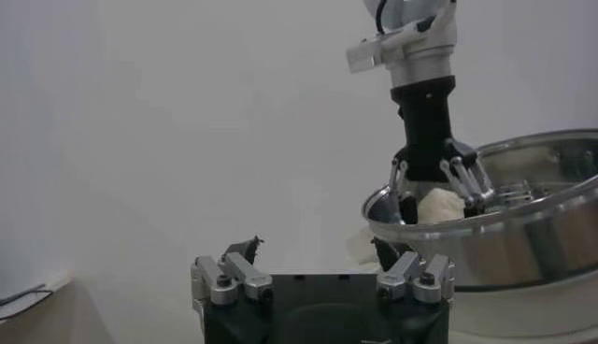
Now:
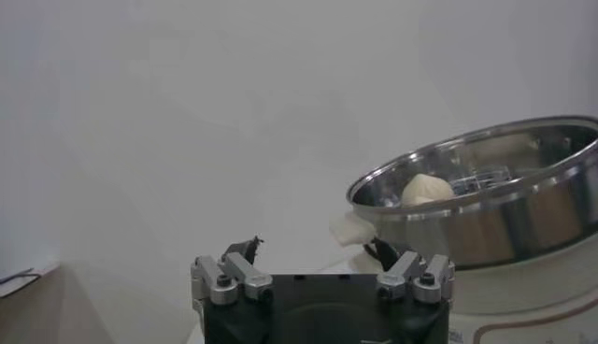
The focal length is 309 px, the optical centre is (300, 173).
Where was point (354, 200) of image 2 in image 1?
[369, 216]
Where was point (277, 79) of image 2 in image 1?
[287, 93]
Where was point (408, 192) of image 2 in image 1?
[423, 207]
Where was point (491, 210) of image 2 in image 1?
[514, 230]
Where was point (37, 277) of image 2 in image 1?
[50, 293]
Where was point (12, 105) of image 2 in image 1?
[28, 122]
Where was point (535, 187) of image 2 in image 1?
[562, 206]
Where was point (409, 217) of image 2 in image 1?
[427, 235]
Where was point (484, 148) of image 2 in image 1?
[501, 161]
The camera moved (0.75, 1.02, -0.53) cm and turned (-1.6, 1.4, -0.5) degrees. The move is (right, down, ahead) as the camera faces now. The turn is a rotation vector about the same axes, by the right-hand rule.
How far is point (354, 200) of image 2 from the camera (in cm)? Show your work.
In image 1: (369, 216)
Lens distortion: small
With the camera's turn undone = (369, 216) rotated by (1.6, -1.4, 0.5) degrees = (361, 208)
Shift in y = 208 - 200 = 8 px, too small to triangulate
Estimated depth ~ 41.9 cm
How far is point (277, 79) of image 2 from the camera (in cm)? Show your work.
In image 1: (287, 93)
Lens distortion: small
With the camera's turn undone = (287, 93) rotated by (1.6, -1.4, 0.5) degrees = (280, 83)
Shift in y = 83 - 79 = 4 px, too small to triangulate
Estimated depth ~ 66.8 cm
